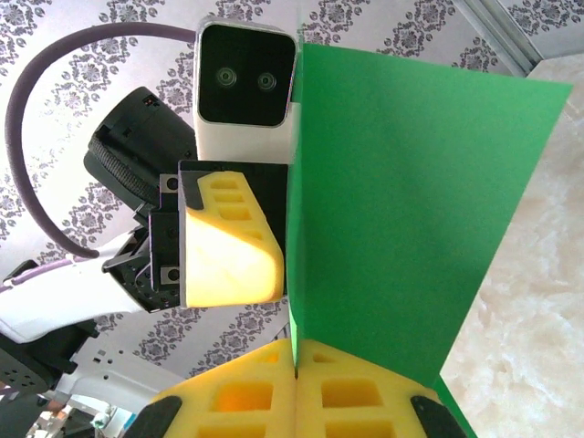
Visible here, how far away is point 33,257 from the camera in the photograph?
705 millimetres

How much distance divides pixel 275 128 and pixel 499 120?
10.6 centimetres

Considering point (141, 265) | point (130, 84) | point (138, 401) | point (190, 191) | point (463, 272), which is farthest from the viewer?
point (130, 84)

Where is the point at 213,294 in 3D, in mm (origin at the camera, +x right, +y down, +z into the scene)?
(-25, 22, 113)

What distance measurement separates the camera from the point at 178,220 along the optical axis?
0.170 metres

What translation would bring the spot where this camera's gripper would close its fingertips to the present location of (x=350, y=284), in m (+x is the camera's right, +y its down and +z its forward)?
(0.015, -0.019, 0.004)

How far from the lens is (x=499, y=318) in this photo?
402 millimetres

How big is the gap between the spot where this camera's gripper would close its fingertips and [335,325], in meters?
0.015

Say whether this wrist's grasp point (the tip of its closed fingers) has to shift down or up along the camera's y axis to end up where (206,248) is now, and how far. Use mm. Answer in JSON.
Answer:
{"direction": "up", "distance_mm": 27}

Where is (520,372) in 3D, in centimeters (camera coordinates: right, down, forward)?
(22.4, 14.7, 34.9)

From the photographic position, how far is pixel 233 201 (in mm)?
129

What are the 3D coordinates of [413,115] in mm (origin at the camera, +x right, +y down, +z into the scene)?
(29, -25, 84)

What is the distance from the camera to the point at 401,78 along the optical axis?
3.19 inches

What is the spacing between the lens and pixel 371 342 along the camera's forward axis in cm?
10.4

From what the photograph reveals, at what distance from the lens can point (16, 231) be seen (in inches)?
27.04

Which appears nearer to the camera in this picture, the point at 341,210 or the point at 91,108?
the point at 341,210

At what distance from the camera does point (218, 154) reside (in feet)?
0.559

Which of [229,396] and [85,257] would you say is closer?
[229,396]

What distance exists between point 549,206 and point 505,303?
0.452 ft

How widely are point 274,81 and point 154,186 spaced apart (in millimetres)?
117

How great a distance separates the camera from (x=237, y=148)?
6.73 inches

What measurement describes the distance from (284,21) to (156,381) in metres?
0.610

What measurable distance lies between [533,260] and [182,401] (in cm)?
46.0

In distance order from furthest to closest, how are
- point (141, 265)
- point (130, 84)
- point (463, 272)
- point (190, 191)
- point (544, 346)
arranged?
point (130, 84) > point (544, 346) > point (141, 265) > point (190, 191) > point (463, 272)

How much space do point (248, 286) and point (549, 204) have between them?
0.472 m

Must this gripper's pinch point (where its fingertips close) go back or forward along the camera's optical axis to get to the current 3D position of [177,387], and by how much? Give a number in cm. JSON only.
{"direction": "back", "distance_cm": 2.6}

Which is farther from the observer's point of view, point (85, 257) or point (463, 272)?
point (85, 257)
